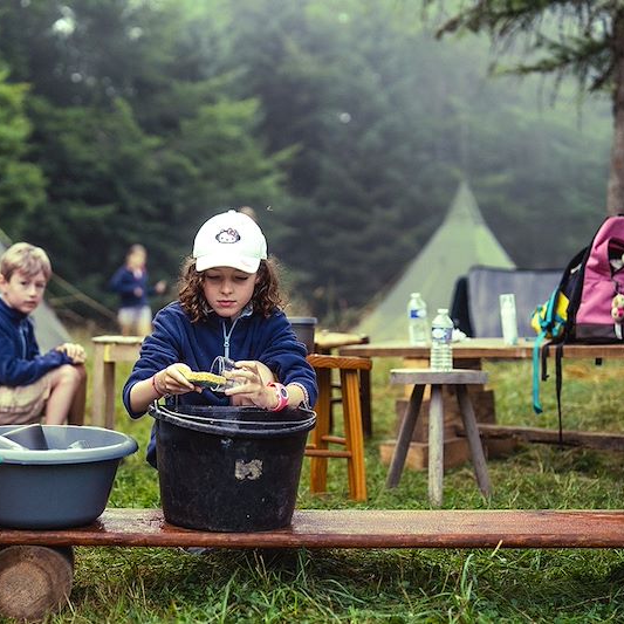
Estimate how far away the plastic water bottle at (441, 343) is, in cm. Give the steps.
Opposite edges: (442, 308), (441, 370)
Real span: about 26.7 cm
Span in the image = sqrt((442 - 441)^2 + (370 - 308)^2) = 62 px
Focal length: about 960 px
Distance from the camera = focal length * real span / span in the image = 960 * 26.7 / 62 = 413.4 cm
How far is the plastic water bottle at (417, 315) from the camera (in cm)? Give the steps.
Opposite edges: (416, 292), (419, 345)
Real span: about 27.8 cm
Span in the image = sqrt((419 - 416)^2 + (345 - 292)^2) = 53 px
Distance from the camera = focal length * real span / span in the image = 960 * 27.8 / 53 = 503.5 cm
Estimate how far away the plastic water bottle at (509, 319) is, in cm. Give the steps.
Opposite edges: (507, 293), (510, 345)
Real span: about 25.0 cm
Span in the image = sqrt((510 - 507)^2 + (345 - 293)^2) = 52 px
Distance from the camera = focal length * real span / span in the image = 960 * 25.0 / 52 = 461.5 cm
